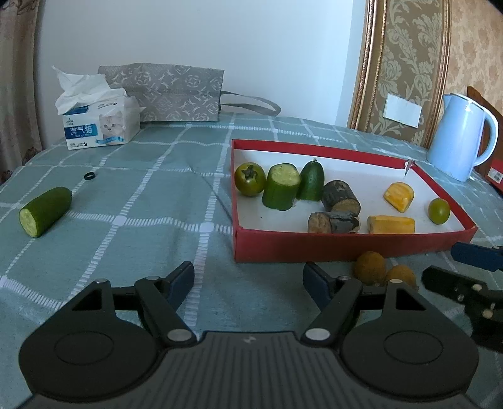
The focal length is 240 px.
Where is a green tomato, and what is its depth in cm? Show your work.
Pixel: (248, 176)
Endpoints: (250, 162), (250, 196)
Span in pixels = 196 - 162 = 34 px
Real span ≈ 3.5 cm
Distance = focal length · real span / span in pixels = 240 · 3.5 / 34 = 24.7 cm
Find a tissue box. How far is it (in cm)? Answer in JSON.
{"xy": [112, 121], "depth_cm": 32.8}
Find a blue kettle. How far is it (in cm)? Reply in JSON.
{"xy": [444, 156], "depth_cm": 47.0}
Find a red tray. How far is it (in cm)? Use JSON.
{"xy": [254, 246], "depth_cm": 17.0}
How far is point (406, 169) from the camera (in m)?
0.355
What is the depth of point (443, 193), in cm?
27.2
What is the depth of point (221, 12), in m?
0.557
